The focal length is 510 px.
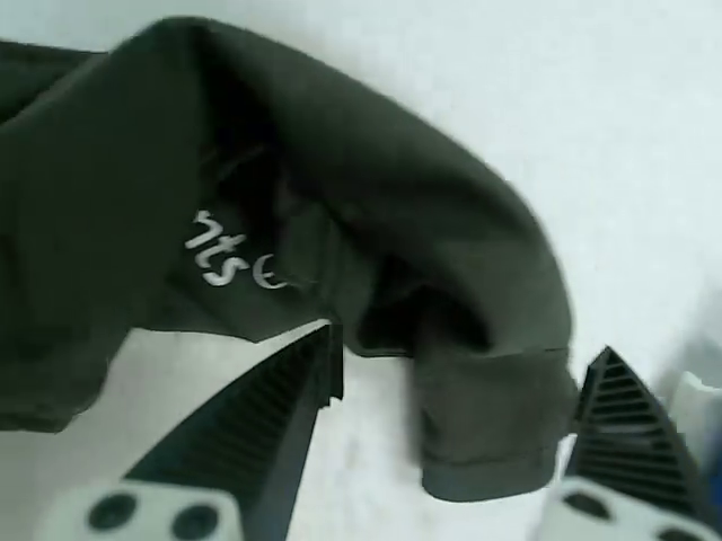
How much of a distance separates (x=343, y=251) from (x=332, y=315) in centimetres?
2.5

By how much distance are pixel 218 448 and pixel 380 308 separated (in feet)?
0.31

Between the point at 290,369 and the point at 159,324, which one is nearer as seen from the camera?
the point at 290,369

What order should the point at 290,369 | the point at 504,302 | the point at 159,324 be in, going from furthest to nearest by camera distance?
the point at 159,324, the point at 504,302, the point at 290,369

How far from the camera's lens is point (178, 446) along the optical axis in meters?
0.09

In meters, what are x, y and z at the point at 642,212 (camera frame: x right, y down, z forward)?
(0.101, -0.022, 0.192)

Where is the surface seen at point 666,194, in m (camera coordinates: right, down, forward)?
(0.110, -0.029, 0.191)

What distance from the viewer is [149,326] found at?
186mm

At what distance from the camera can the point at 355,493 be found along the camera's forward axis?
197 mm

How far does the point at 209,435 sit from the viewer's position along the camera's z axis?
0.09 meters

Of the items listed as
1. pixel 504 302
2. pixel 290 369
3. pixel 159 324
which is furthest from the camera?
pixel 159 324

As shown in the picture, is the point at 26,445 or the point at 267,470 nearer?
the point at 267,470

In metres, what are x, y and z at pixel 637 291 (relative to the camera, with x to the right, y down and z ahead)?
(0.101, 0.008, 0.194)

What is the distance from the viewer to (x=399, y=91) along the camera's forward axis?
185 mm

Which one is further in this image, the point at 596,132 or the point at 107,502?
the point at 596,132

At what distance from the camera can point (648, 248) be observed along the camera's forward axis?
193 mm

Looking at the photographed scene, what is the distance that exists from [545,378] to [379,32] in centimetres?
13.4

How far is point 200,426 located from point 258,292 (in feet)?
0.29

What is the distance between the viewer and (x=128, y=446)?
0.19 m

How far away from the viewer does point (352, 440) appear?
19.5 centimetres

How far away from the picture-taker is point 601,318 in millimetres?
194

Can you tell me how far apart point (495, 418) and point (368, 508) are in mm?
64

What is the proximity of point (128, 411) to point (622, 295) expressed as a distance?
191mm
